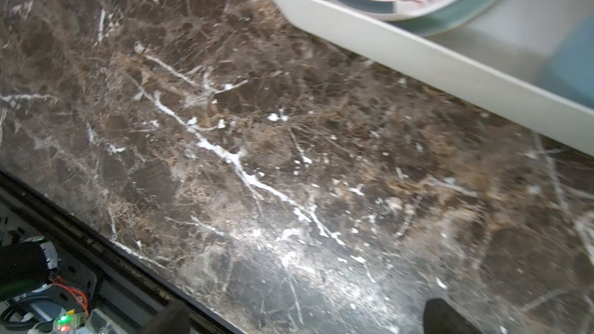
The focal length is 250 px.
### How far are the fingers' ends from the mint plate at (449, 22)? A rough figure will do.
The gap from the gripper tips to the mint plate at (449, 22) is around 21 cm.

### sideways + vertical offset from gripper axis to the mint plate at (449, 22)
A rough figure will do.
The alignment correction needed for the mint plate at (449, 22) in the gripper's own frame is 11 cm to the right and 10 cm up.

